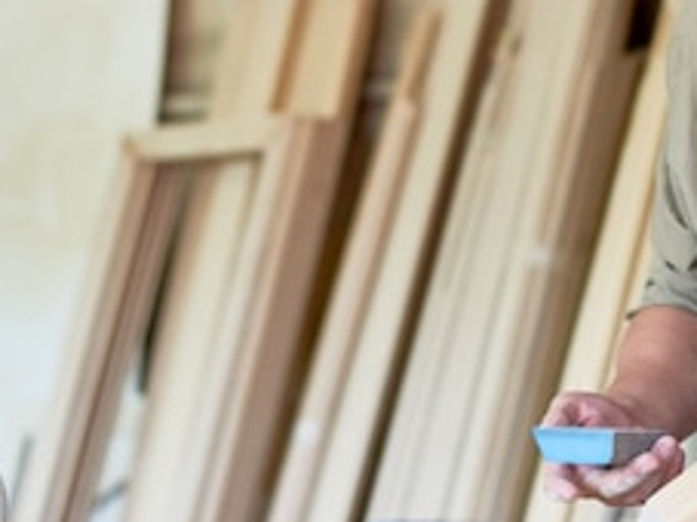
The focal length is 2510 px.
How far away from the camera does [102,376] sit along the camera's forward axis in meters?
6.15

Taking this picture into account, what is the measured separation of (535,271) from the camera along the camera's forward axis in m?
5.31

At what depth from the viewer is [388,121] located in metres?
5.77

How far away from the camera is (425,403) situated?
218 inches

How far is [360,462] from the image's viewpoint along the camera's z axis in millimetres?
5654

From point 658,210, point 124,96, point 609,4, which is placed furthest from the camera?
point 124,96

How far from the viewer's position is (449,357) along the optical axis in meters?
5.51

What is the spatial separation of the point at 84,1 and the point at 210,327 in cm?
109

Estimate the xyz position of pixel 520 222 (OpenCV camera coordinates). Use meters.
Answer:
(0.37, -0.08, 5.37)

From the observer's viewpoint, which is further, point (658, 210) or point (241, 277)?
point (241, 277)

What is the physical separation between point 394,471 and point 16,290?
4.82ft

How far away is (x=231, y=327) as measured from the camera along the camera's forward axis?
5849 mm

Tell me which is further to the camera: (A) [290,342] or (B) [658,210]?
(A) [290,342]

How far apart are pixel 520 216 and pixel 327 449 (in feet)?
2.48

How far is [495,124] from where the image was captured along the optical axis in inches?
220

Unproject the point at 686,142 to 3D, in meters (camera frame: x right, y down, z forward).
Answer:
(0.42, -0.15, 3.09)

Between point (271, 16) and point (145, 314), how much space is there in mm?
794

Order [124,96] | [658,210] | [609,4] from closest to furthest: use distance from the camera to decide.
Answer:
[658,210] → [609,4] → [124,96]

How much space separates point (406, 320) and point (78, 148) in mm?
1229

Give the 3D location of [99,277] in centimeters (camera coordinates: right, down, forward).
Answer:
(-59, 4, 611)

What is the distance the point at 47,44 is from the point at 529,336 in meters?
1.89

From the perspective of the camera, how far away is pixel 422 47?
18.9 ft
